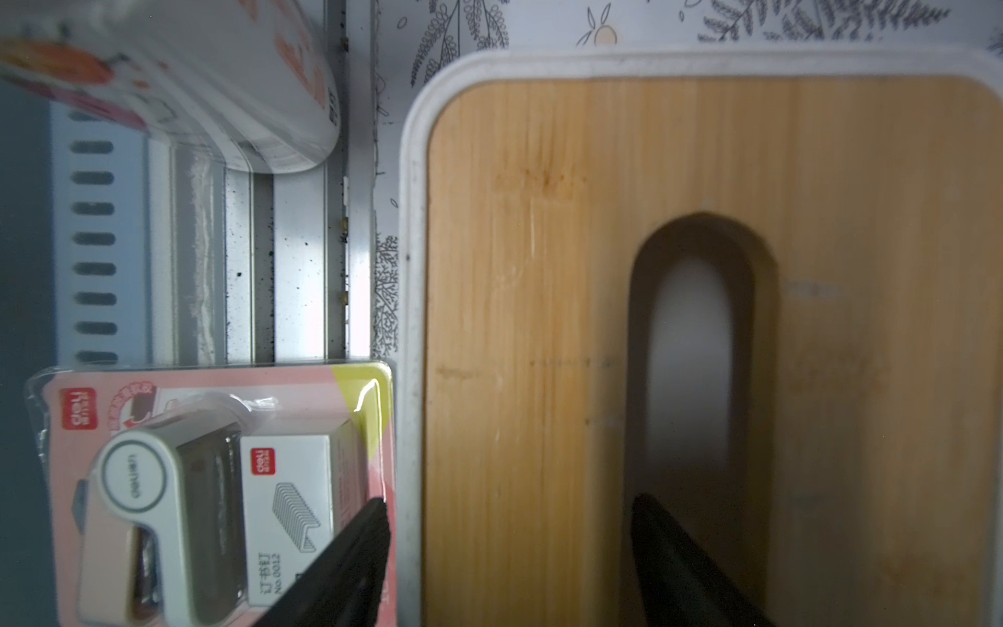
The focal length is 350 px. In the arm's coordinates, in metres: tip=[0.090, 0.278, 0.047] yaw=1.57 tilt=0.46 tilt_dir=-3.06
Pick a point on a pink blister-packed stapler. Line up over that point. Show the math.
Pink blister-packed stapler: pixel (216, 489)
Going straight down, the gripper lands at: (508, 516)
Offset right in the picture ≈ -0.096 m
Offset up in the picture ≈ -0.002 m
Picture right, in the arm's axes = (cos(yaw), sin(yaw)) = (cos(1.57), sin(1.57)) = (0.001, 1.000)
Picture up, in the arm's axes = (-sin(yaw), cos(yaw)) = (-1.000, 0.001)
Move = offset right × picture right + offset up × picture up = -0.096 × (0.001, 1.000) + (-0.002) × (-1.000, 0.001) = (0.002, -0.096) m
Goal = tip + move = (0.090, 0.278) + (0.002, -0.096) = (0.092, 0.182) m
Length of the move = √(0.002² + (-0.096)²) = 0.096 m
Lined up to begin with (within 0.02 m)? 0.096 ≥ 0.02, so no
